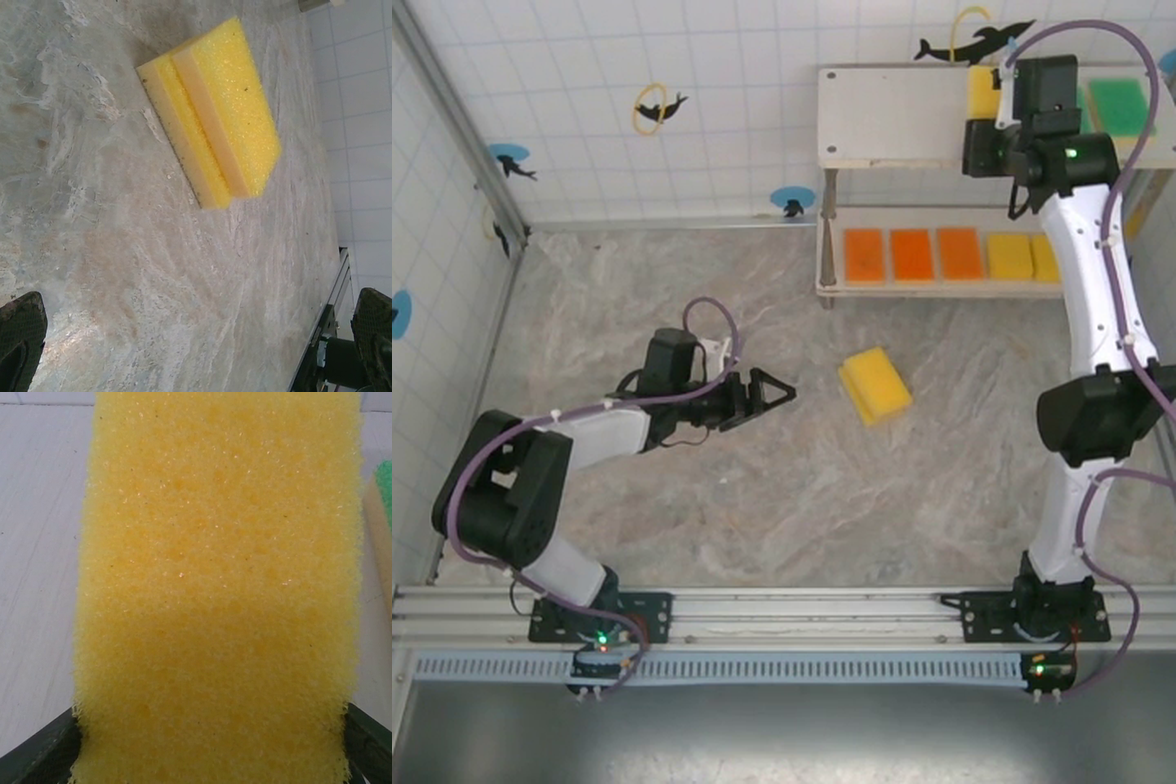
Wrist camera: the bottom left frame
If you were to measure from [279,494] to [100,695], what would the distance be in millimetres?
66

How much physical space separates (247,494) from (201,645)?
0.125 feet

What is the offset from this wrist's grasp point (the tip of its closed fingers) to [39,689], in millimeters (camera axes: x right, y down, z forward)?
(-56, -2, 10)

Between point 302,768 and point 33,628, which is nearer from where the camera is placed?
point 302,768

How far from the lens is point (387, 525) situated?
4.72 inches

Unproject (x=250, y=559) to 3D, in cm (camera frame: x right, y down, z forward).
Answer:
(1.3, -0.7, 7.7)

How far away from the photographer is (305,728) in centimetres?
7.5

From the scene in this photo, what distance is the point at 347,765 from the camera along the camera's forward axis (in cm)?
7.5

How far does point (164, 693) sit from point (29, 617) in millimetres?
69

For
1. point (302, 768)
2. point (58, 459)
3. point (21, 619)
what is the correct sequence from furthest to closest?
point (58, 459), point (21, 619), point (302, 768)

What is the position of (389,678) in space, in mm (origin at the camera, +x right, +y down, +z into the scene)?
(63, 30, 102)

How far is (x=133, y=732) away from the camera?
76mm

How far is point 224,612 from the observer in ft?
0.25

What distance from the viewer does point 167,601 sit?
0.254ft

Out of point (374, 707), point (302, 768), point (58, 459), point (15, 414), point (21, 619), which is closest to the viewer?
point (302, 768)

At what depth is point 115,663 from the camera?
0.08 meters

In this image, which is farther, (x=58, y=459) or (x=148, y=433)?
(x=58, y=459)

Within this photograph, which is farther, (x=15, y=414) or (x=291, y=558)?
(x=15, y=414)

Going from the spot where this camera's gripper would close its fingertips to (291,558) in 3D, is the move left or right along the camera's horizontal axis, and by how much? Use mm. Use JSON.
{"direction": "right", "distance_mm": 18}

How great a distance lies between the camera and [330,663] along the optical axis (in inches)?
3.03

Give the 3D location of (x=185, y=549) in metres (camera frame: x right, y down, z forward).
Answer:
(-0.002, -0.009, 0.077)

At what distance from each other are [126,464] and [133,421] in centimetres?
1.1

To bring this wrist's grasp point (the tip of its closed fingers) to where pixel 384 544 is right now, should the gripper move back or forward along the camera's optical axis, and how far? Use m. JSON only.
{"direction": "forward", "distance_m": 0.026}

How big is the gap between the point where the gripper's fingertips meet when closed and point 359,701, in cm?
4.7

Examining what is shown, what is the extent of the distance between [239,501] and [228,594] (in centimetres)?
2.3

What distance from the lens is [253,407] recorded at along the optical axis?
7.8 cm

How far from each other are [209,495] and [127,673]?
4.8 centimetres
